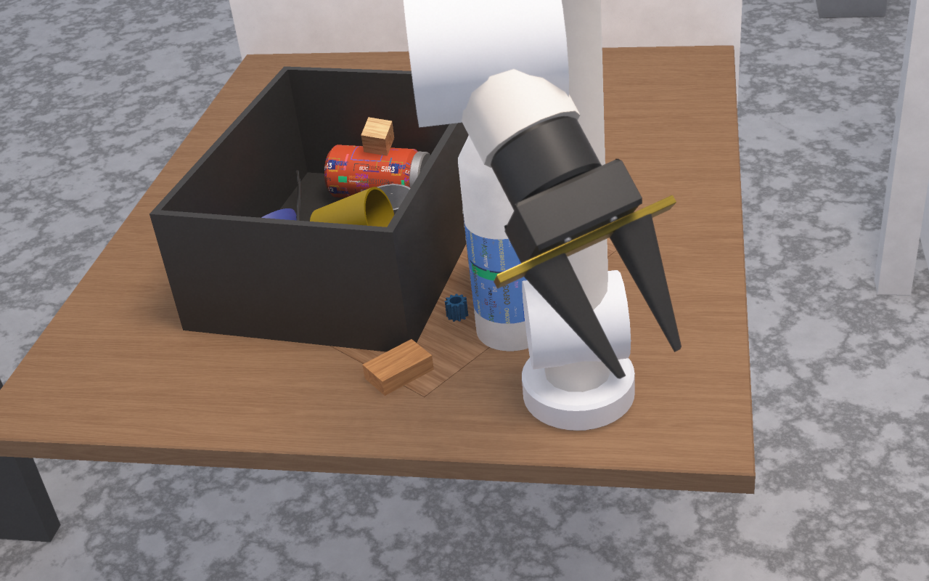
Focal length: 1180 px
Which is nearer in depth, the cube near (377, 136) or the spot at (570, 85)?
spot at (570, 85)

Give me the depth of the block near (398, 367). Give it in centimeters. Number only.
133

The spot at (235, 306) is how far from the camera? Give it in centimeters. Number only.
141

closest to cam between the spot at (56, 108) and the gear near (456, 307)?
gear near (456, 307)

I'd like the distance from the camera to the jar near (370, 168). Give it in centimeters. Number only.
162

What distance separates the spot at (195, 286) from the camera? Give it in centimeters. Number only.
141

